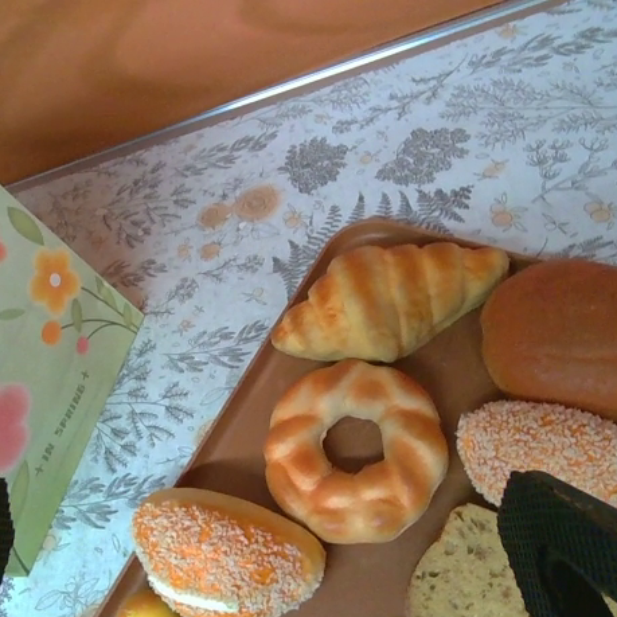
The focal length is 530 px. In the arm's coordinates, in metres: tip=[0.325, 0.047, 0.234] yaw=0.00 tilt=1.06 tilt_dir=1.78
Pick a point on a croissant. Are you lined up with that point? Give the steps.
Croissant: pixel (391, 300)
Spot straight below the gripper: (403, 597)
Error right in the image ~ 0.022 m (as if seen from straight overhead; perspective puts the point's pixel left of the landing spot)
Error up in the image ~ 0.150 m
Image right, in the arm's axes = (cos(yaw), sin(yaw)) = (cos(0.00), sin(0.00)) = (1.000, 0.000)
Image up, in the arm's axes = (-sin(yaw), cos(yaw)) = (0.000, 1.000)
Move = error right * image right + error up * image up = 0.022 * (1.000, 0.000) + 0.150 * (0.000, 1.000) = (0.022, 0.150) m
Goal = tip + move = (0.325, 0.047) + (0.022, 0.150) = (0.347, 0.197) m
Distance to move = sqrt(0.022**2 + 0.150**2) = 0.152 m
Lined up (within 0.02 m)? 0.152 >= 0.02, so no
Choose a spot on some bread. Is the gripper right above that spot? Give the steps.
Bread: pixel (355, 448)
Spot straight below the gripper: (403, 597)
Error right in the image ~ -0.015 m
Error up in the image ~ 0.081 m
Image right, in the arm's axes = (cos(yaw), sin(yaw)) = (cos(0.00), sin(0.00)) = (1.000, 0.000)
Image up, in the arm's axes = (-sin(yaw), cos(yaw)) = (0.000, 1.000)
Move = error right * image right + error up * image up = -0.015 * (1.000, 0.000) + 0.081 * (0.000, 1.000) = (-0.015, 0.081) m
Goal = tip + move = (0.325, 0.047) + (-0.015, 0.081) = (0.310, 0.128) m
Distance to move = sqrt((-0.015)**2 + 0.081**2) = 0.082 m
Lined up (within 0.02 m)? 0.082 >= 0.02, so no
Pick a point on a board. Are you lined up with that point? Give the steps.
Board: pixel (219, 471)
Spot straight below the gripper: (403, 597)
Error right in the image ~ -0.104 m
Error up in the image ~ 0.078 m
Image right, in the arm's axes = (cos(yaw), sin(yaw)) = (cos(0.00), sin(0.00)) = (1.000, 0.000)
Image up, in the arm's axes = (-sin(yaw), cos(yaw)) = (0.000, 1.000)
Move = error right * image right + error up * image up = -0.104 * (1.000, 0.000) + 0.078 * (0.000, 1.000) = (-0.104, 0.078) m
Goal = tip + move = (0.325, 0.047) + (-0.104, 0.078) = (0.221, 0.125) m
Distance to move = sqrt((-0.104)**2 + 0.078**2) = 0.130 m
Lined up (within 0.02 m)? 0.130 >= 0.02, so no
